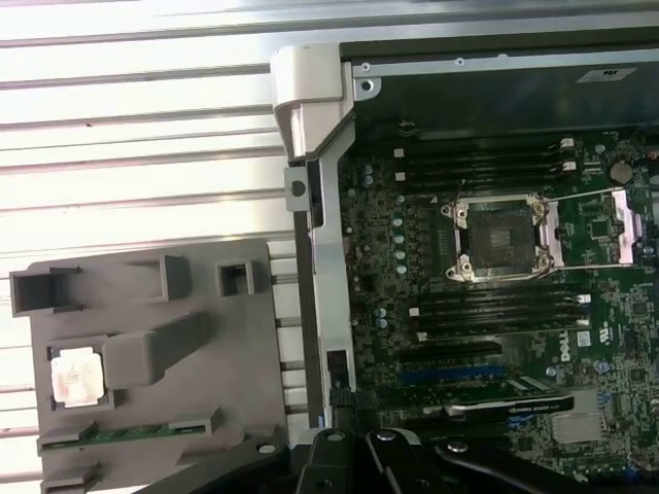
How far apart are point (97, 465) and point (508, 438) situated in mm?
363

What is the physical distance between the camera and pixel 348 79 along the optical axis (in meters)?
0.213

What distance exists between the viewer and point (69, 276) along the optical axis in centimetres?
36.5

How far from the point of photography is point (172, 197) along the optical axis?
0.375 meters

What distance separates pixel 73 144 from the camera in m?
0.376

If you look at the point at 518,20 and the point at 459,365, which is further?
the point at 518,20

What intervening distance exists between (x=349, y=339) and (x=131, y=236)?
261 mm

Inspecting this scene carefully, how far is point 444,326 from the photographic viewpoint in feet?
1.169

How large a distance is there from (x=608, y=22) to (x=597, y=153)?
140 mm

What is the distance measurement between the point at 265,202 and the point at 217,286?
0.093 m

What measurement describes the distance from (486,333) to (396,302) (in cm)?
8.4

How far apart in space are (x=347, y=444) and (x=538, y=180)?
1.100 feet

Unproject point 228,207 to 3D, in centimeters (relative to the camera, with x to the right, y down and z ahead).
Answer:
(-9.4, -4.1, 37.6)

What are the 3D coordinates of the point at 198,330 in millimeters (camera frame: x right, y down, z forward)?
(-112, 67, 346)

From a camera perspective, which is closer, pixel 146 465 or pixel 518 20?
pixel 146 465

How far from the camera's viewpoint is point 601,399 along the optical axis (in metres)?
0.356

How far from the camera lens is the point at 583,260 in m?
0.364

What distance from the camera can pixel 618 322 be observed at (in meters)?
0.362

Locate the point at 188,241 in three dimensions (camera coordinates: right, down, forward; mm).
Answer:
(-129, -10, 374)

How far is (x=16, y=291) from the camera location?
0.326 meters
